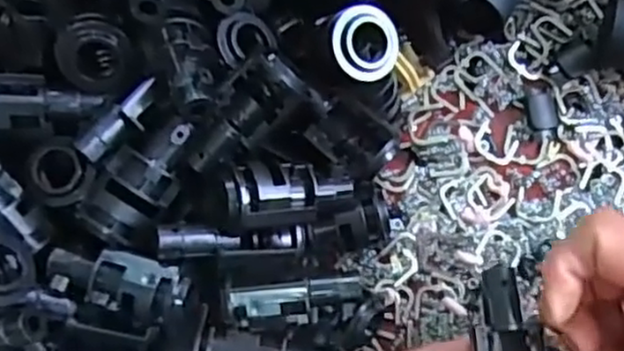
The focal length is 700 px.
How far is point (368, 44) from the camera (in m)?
0.259
